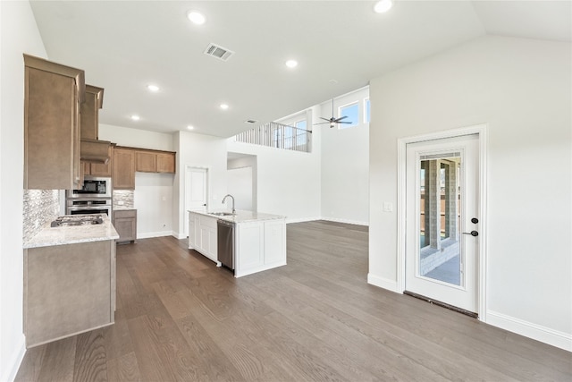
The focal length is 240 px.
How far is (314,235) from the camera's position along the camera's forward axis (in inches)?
283

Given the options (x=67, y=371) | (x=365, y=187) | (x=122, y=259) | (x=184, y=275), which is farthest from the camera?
(x=365, y=187)

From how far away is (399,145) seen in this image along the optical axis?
3.23 m

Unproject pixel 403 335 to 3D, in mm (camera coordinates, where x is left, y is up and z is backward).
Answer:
(-1103, -1359, -2297)

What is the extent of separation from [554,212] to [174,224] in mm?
7353

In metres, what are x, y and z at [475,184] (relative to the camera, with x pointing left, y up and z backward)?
(-2.07, 0.07, -2.69)

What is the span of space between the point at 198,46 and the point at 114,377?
3.17m

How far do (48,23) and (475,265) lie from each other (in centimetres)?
502

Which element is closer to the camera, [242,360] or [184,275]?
[242,360]

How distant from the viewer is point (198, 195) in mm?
7078

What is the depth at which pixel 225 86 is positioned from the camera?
3.86m

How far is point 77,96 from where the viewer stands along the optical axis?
2359mm

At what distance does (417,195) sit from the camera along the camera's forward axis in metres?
3.13

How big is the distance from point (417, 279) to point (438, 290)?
24 centimetres

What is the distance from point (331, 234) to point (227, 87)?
5.06m

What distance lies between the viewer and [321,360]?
77.8 inches

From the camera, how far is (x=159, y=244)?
595cm

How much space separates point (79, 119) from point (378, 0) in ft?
11.0

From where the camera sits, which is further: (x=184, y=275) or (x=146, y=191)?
(x=146, y=191)

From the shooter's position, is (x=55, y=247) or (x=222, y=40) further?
(x=222, y=40)

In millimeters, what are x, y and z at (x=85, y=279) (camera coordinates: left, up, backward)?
(1953, -861, -2383)

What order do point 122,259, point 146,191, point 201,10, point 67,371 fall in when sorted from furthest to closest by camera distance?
point 146,191 > point 122,259 > point 201,10 > point 67,371

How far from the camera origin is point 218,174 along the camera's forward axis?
736 centimetres
